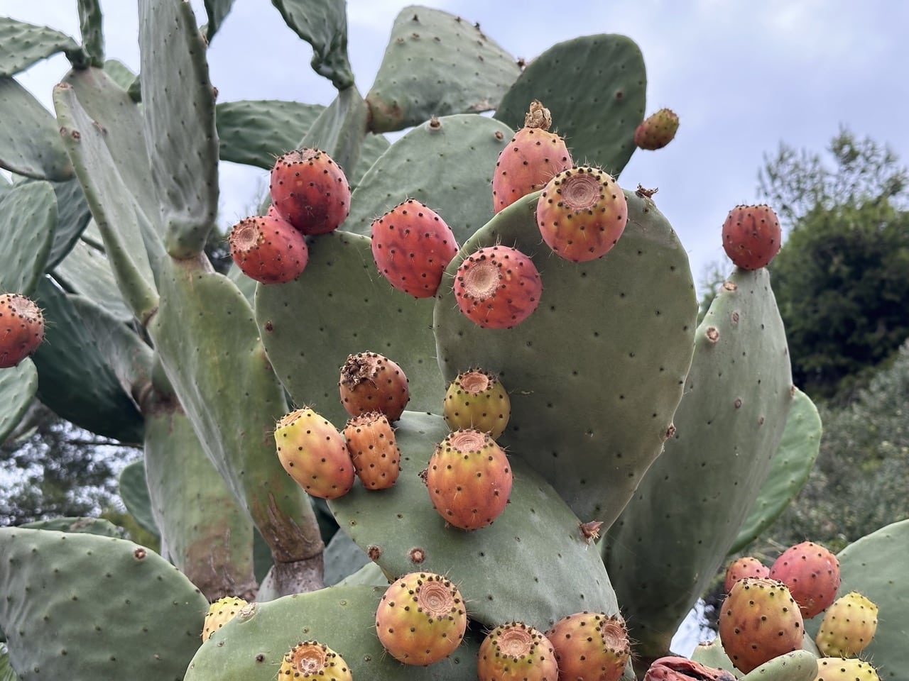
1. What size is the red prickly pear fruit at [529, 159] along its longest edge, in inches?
I'd say 3.0 inches.
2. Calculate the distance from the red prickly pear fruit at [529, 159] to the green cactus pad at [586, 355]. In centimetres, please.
They're about 14.6 centimetres apart.
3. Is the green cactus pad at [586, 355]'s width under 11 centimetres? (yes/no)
no
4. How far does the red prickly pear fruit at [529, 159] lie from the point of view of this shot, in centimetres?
Maybe 99.9 centimetres.
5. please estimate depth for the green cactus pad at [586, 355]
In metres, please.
About 0.974 metres.
